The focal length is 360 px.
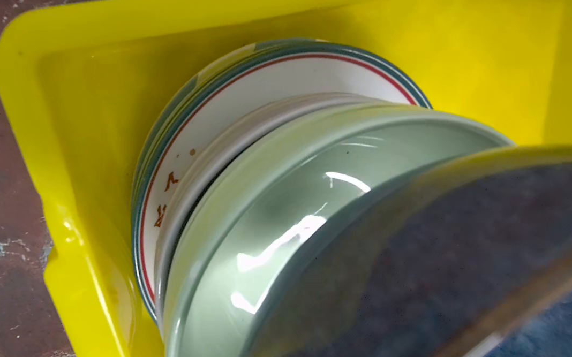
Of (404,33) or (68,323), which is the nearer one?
(68,323)

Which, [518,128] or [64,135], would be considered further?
[518,128]

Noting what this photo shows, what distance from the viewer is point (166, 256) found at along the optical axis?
13.5 centimetres

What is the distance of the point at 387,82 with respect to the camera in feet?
0.692

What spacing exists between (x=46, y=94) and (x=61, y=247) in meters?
0.052

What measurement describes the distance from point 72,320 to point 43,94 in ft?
0.273

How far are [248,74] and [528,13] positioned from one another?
0.229 meters

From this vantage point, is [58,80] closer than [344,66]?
Yes

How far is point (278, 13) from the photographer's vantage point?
0.128 m

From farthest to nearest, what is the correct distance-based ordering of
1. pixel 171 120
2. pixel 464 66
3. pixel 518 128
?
1. pixel 518 128
2. pixel 464 66
3. pixel 171 120

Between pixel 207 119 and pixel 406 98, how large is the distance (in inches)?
4.54

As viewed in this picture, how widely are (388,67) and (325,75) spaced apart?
0.118ft

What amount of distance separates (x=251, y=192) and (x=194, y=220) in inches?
1.14

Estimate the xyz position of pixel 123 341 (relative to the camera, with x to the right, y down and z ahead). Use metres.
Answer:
(-0.070, 0.065, 0.146)

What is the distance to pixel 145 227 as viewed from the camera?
18.4 cm

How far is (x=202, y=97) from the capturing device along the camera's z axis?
176 millimetres

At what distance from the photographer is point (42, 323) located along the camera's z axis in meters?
0.226

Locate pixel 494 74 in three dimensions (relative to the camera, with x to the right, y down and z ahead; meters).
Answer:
(0.152, -0.073, 0.294)

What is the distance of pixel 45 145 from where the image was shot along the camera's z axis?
0.111 m

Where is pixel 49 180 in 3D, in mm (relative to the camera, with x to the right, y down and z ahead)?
(-82, 1, 115)

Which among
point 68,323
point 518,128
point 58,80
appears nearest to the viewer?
point 58,80

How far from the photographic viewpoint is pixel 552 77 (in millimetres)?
315

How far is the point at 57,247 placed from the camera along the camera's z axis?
0.403ft
